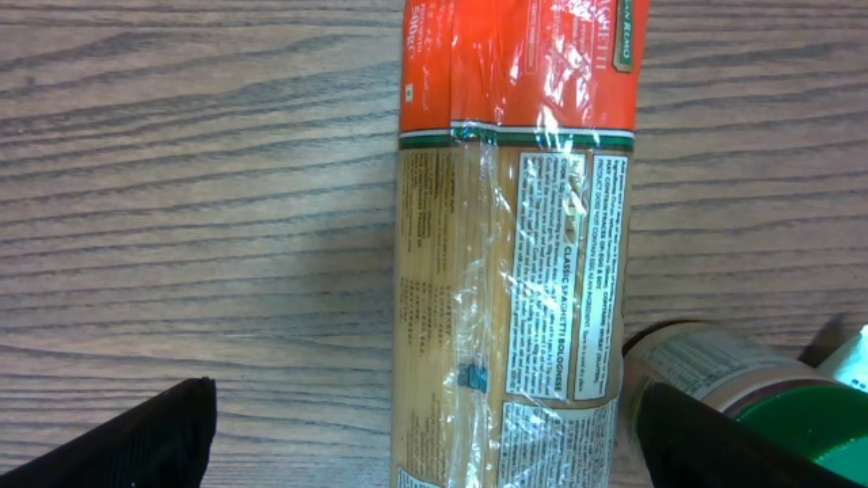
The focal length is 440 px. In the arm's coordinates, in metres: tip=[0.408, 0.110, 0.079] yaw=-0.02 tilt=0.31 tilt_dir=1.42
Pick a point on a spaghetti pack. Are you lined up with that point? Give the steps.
Spaghetti pack: pixel (509, 271)
Where the gripper would land: (424, 326)
Error right in the picture ≈ 0.026 m
Error up in the picture ≈ 0.021 m
Picture right, in the arm's axes = (cos(yaw), sin(yaw)) = (cos(-0.02), sin(-0.02)) = (1.000, -0.020)
Picture up, in the arm's axes = (-sin(yaw), cos(yaw)) = (0.020, 1.000)
Move = error right × picture right + error up × picture up = 0.026 × (1.000, -0.020) + 0.021 × (0.020, 1.000) = (0.026, 0.020) m
Goal = tip + move = (0.408, 0.110) + (0.026, 0.020) = (0.434, 0.130) m
Distance to move = √(0.026² + 0.020²) = 0.033 m
Lined up (within 0.02 m)? 0.033 ≥ 0.02, so no
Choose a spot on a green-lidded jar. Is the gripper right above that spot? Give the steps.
Green-lidded jar: pixel (718, 387)
Where the gripper would land: (424, 326)
Error right in the picture ≈ 0.089 m
Error up in the picture ≈ -0.013 m
Picture right, in the arm's axes = (cos(yaw), sin(yaw)) = (cos(-0.02), sin(-0.02)) = (1.000, -0.020)
Picture up, in the arm's axes = (-sin(yaw), cos(yaw)) = (0.020, 1.000)
Move = error right × picture right + error up × picture up = 0.089 × (1.000, -0.020) + (-0.013) × (0.020, 1.000) = (0.089, -0.015) m
Goal = tip + move = (0.408, 0.110) + (0.089, -0.015) = (0.497, 0.095) m
Distance to move = √(0.089² + (-0.015)²) = 0.090 m
Lined up (within 0.02 m)? 0.090 ≥ 0.02, so no
